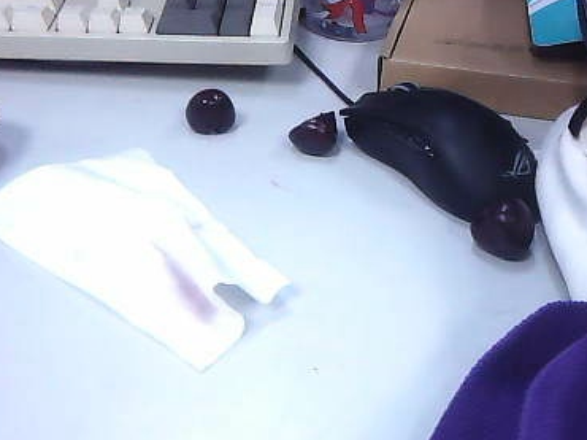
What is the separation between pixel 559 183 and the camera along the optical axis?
0.325 m

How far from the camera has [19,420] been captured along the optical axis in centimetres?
26.4

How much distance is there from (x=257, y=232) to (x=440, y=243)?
0.089 m

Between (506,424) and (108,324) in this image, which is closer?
(506,424)

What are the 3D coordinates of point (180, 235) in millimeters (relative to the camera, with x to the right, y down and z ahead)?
(-54, 8, 348)

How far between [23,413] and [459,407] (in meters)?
0.156

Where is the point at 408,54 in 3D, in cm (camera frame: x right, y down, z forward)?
(7.4, -10.6, 46.3)

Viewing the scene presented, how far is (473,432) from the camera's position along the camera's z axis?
21.2 cm

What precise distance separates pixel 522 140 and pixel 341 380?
17.1 cm

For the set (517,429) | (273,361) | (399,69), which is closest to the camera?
(517,429)

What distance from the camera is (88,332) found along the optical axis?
0.298 meters

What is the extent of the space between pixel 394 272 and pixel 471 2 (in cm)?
29.1

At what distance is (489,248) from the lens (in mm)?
337

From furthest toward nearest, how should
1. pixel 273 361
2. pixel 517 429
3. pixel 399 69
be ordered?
1. pixel 399 69
2. pixel 273 361
3. pixel 517 429

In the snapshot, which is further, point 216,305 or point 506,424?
point 216,305

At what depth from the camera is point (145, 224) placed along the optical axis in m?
0.353

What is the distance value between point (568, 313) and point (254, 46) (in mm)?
273

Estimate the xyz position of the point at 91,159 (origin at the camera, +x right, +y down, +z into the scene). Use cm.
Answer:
(-11.0, -3.3, 40.1)

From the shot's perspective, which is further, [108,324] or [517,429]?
[108,324]

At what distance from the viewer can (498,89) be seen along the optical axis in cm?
44.6

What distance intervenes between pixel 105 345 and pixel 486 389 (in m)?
0.151

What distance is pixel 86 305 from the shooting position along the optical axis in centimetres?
31.1

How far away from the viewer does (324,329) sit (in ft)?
0.985
